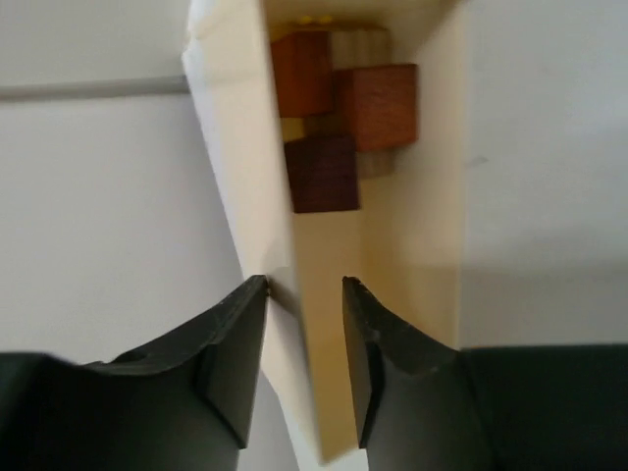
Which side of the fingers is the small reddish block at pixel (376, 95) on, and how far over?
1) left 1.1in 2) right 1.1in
2) right 1.1in
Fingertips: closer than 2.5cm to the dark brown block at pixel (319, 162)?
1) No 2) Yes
1) No
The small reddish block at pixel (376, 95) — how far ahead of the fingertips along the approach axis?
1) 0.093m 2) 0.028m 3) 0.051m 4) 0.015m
3) 0.051m
